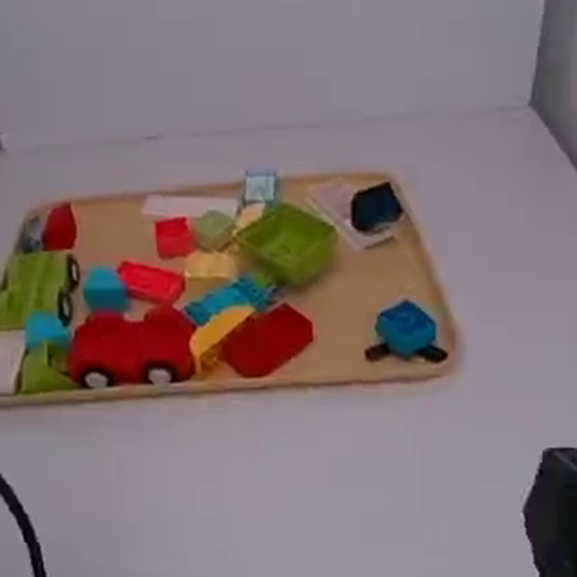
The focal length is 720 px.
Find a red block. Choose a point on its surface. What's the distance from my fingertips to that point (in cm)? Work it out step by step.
Where the fingertips would meet: at (193, 492), depth ≈ 9.5 cm
Red block: at (268, 341), depth ≈ 53.5 cm
Forward = object depth - fingertip depth = 53.5 - 9.5 = 44.0 cm
Right of the fingertips ≈ 6.0 cm
Down from the fingertips ≈ 4.8 cm
Total distance = √(forward² + right² + down²) = √(44.0² + 6.0² + 4.8²) = 44.7 cm
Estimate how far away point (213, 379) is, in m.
0.53
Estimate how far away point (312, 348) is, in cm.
55.0
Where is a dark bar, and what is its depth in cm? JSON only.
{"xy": [430, 354], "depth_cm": 52.2}
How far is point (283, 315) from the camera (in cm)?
55.0
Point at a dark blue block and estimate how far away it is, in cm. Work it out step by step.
Pixel: (375, 206)
Edges: (350, 220), (397, 196)
Size in pixels = √((397 - 350)² + (220 - 196)²) = 53 px
Actual size ≈ 4.5 cm
Depth = focal length × actual size / size in pixels = 720 × 4.5 / 53 = 61.1 cm
